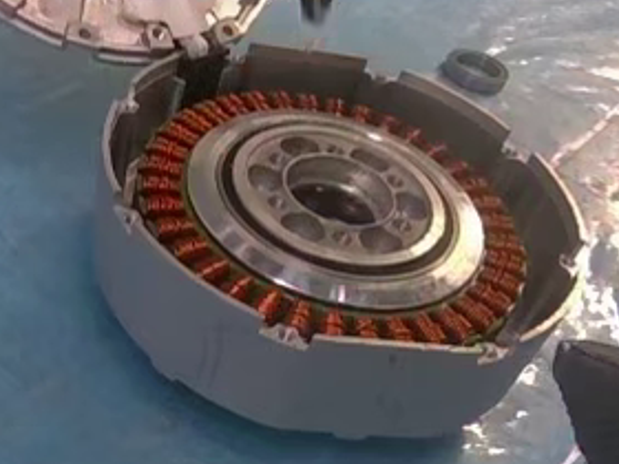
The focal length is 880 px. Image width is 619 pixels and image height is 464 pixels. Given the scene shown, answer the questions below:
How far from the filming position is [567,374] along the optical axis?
104 millimetres

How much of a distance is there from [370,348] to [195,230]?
0.133 ft

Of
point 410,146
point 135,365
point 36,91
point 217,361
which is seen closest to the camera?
point 217,361

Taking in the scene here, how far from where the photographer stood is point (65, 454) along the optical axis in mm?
146

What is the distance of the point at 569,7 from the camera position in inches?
13.96

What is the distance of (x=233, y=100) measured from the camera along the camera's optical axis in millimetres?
191

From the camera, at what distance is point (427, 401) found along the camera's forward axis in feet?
0.490

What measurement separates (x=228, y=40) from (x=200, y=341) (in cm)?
8.0

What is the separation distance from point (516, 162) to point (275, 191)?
5.7 centimetres

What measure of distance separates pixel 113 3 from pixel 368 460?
10.9cm

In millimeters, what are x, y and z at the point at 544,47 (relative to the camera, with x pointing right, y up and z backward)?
(79, 63, -322)

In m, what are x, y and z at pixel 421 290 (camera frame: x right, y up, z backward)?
(0.019, -0.011, -0.161)

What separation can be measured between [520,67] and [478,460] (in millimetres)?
168

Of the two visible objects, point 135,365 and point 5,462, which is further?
point 135,365

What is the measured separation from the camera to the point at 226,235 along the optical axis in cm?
15.6

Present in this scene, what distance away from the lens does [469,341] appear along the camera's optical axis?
0.515 ft

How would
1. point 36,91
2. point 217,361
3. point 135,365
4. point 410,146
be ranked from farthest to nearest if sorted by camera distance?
point 36,91 > point 410,146 > point 135,365 > point 217,361

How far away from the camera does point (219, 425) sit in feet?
0.522

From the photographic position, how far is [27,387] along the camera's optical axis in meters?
0.153

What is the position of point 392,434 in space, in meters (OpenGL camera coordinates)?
(0.014, -0.035, -0.154)

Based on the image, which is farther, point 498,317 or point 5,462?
point 498,317

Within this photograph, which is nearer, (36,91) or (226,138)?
(226,138)

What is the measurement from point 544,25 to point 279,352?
0.779ft
